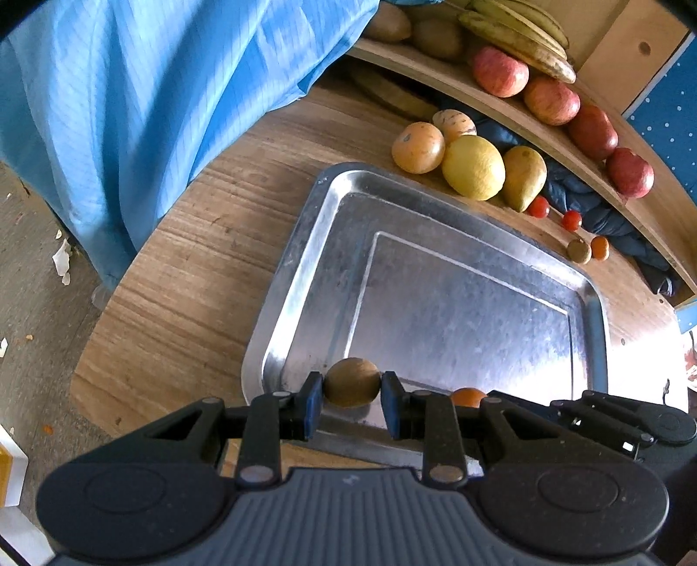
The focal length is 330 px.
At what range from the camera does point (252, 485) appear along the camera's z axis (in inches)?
2.23

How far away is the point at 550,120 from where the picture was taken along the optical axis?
0.27 metres

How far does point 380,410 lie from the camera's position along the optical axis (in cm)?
18.4

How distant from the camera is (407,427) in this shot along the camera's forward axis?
100 millimetres

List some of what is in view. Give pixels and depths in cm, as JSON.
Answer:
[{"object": "lemon", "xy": [474, 166], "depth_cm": 24.3}, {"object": "orange-tan fruit", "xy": [418, 147], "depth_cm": 24.5}, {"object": "pear", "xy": [524, 175], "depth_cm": 26.9}, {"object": "small brown round fruit", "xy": [352, 382], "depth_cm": 13.9}, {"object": "curved wooden shelf", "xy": [514, 118], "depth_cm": 26.7}, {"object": "metal tray", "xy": [305, 244], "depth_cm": 19.9}]

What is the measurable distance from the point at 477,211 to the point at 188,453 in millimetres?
269

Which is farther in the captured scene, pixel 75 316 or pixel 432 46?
pixel 75 316

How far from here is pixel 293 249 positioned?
0.20 m

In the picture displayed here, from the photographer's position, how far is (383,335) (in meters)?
0.20

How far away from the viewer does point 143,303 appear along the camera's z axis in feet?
0.56

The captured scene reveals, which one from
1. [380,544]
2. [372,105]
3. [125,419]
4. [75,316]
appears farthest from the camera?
[75,316]

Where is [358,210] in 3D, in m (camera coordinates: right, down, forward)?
(0.006, -0.070, 0.240)

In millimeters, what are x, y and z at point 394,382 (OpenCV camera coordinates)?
(17, 32, 127)

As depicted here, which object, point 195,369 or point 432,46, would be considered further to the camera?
point 432,46

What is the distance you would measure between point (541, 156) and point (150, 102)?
0.38 m

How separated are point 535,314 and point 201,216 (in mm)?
278

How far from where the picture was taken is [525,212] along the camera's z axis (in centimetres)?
30.6

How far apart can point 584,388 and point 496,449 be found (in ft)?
0.80
